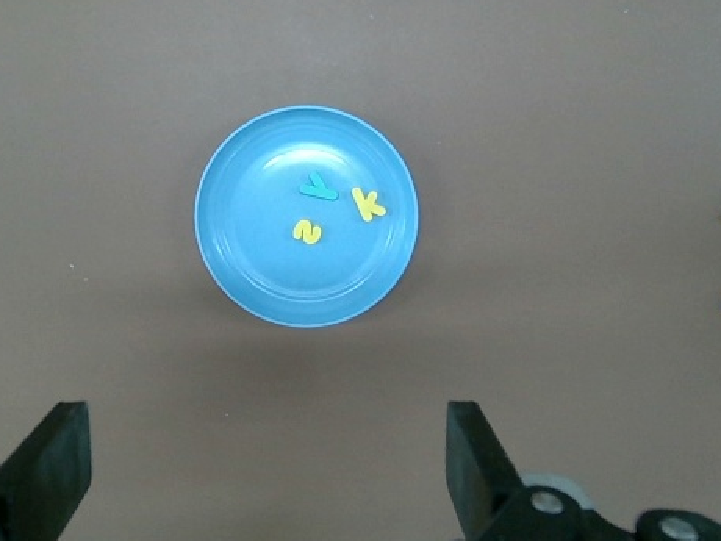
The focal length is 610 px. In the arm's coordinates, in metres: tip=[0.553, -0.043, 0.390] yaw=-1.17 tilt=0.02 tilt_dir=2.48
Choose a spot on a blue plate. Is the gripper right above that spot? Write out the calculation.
Blue plate: at (305, 199)
Where the gripper would land: (303, 214)
Gap right in the picture ≈ 0.002 m
Gap up in the picture ≈ 0.013 m
Picture right, in the arm's axes = (cos(yaw), sin(yaw)) = (cos(-1.17), sin(-1.17)) = (0.390, -0.921)
Picture up, in the arm's axes = (-sin(yaw), cos(yaw)) = (0.921, 0.390)
Move = gap right × picture right + gap up × picture up = 0.002 × (0.390, -0.921) + 0.013 × (0.921, 0.390) = (0.013, 0.003) m
New position = tip + move = (0.553, -0.043) + (0.013, 0.003) = (0.566, -0.040) m
Length of the move = √(0.013² + 0.003²) = 0.013 m
Lined up (within 0.02 m)? 0.013 < 0.02, so yes
